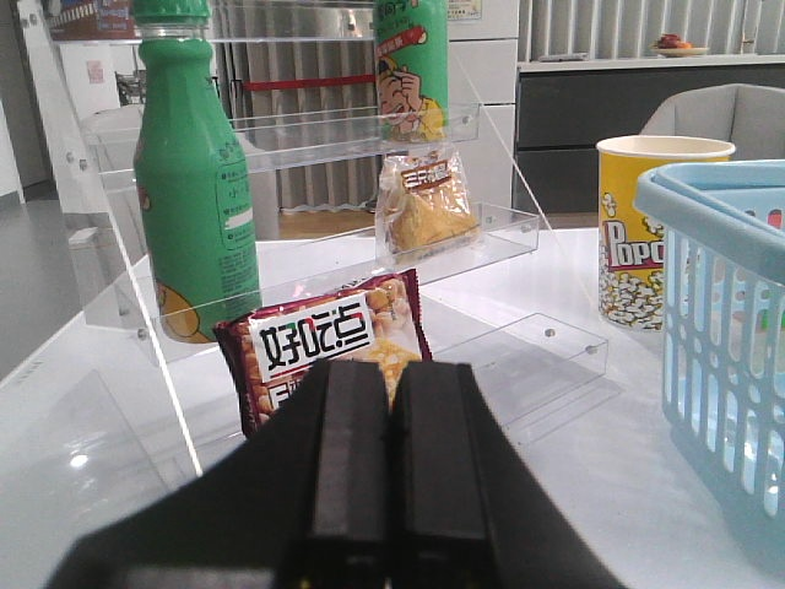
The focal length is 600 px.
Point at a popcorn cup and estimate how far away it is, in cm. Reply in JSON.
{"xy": [644, 232], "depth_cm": 56.4}
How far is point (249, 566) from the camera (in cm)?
6.0
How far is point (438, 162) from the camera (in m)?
0.498
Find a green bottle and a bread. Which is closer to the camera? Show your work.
Green bottle: pixel (190, 195), depth ~ 34.8 cm
Bread: pixel (423, 209), depth ~ 48.4 cm
Depths: 34.8 < 48.4
Answer: green bottle
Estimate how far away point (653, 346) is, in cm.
57.0
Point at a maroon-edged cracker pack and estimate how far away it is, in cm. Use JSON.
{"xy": [331, 342], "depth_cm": 37.2}
